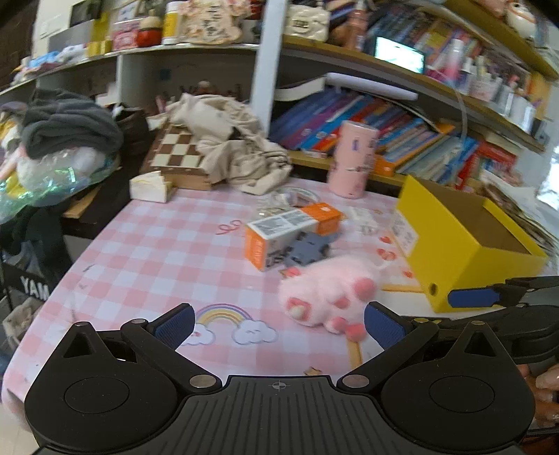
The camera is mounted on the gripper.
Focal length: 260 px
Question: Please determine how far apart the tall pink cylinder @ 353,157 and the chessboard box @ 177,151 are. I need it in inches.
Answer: 14 in.

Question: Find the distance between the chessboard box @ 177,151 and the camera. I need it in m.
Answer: 0.48 m.

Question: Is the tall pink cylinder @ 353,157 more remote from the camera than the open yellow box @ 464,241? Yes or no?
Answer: Yes.

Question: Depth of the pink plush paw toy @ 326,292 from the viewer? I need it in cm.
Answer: 25 cm.

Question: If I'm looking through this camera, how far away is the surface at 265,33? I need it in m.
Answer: 0.43 m.

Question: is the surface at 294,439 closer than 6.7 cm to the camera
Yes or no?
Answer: Yes.

